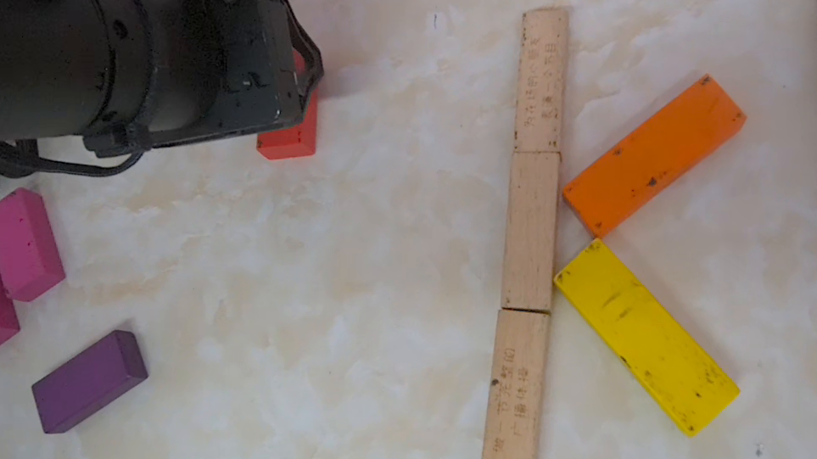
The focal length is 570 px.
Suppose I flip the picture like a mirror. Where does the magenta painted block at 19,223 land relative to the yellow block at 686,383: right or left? right
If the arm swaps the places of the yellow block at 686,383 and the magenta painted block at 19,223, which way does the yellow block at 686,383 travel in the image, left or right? left
